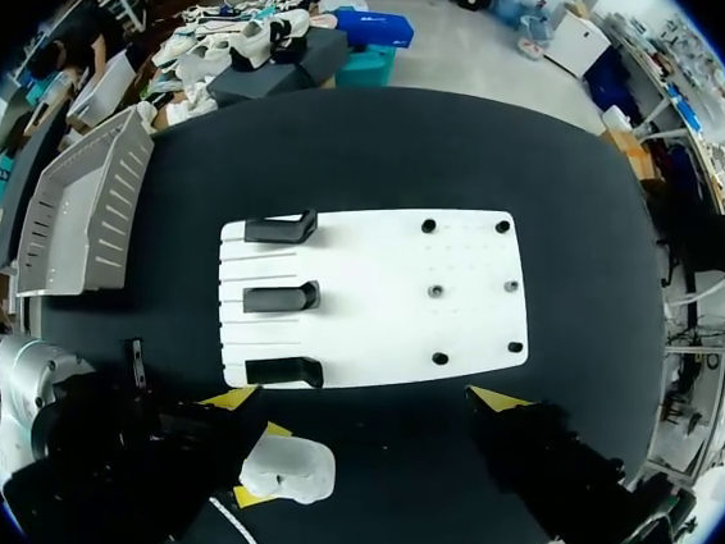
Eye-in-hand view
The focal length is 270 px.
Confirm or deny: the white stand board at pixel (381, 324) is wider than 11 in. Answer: no
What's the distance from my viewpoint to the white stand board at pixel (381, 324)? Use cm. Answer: 23.3 cm
